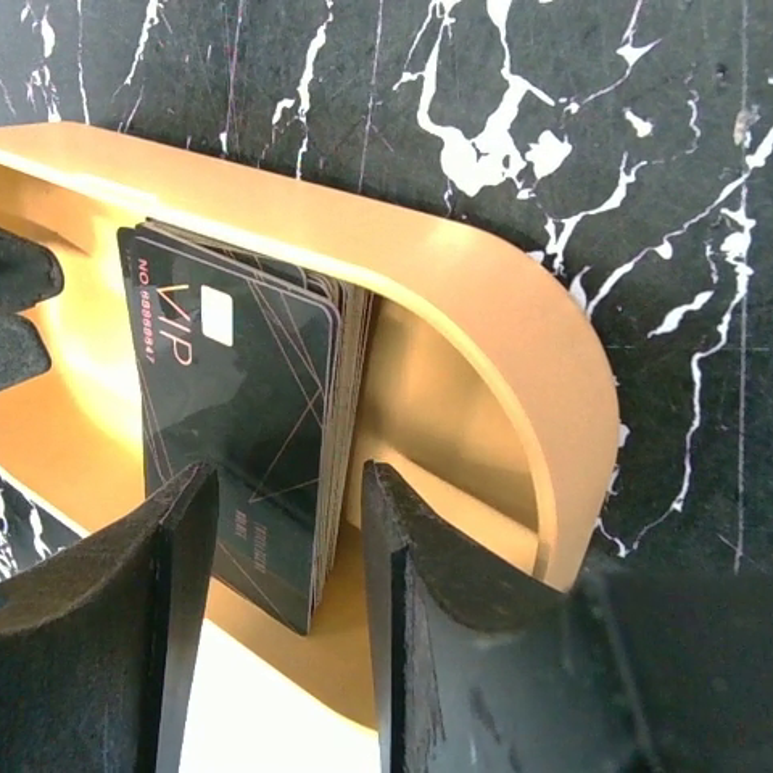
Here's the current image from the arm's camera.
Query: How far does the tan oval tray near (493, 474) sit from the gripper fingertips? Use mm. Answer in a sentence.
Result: From the end effector fingertips to the tan oval tray near (493, 474) it is 44 mm.
